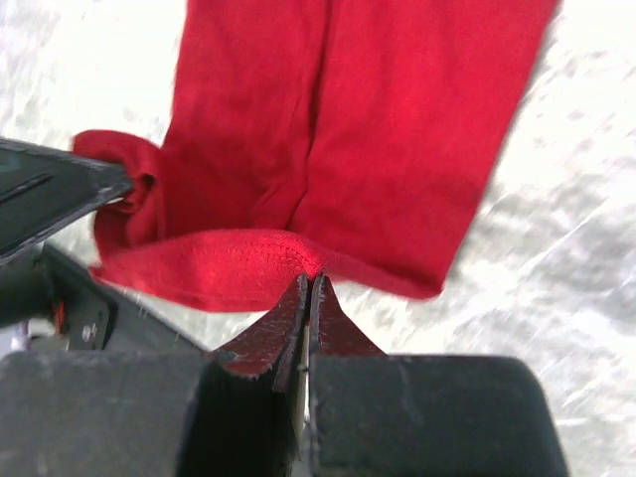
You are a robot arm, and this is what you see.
Tell me the distance between the camera and the surface at (580,429).
1. 23.4 centimeters
2. 51.3 centimeters
1
What's the distance to the surface at (460,142) from the camera position?
1. 5.5 centimeters
2. 22.8 centimeters
3. 11.2 centimeters
4. 46.7 centimeters
2
Estimate the camera's range to the surface at (552,162).
1. 2.1 centimeters
2. 4.6 centimeters
3. 21.7 centimeters
4. 10.0 centimeters
3
How far is the surface at (410,282) from where the picture was taken?
1. 24.5 centimeters
2. 13.4 centimeters
1
distance camera the surface at (259,162)
1. 17.0 centimeters
2. 44.3 centimeters
3. 10.5 centimeters
4. 27.4 centimeters
4
Looking at this photo, is the surface at (0,310) or the surface at (248,119) farther from where the picture was taken?
1. the surface at (0,310)
2. the surface at (248,119)
1
What's the as-the-crow-flies distance from the surface at (552,162) to the surface at (460,142)?
1. 15.4 centimeters
2. 8.9 centimeters
3. 2.9 centimeters
4. 5.1 centimeters
4
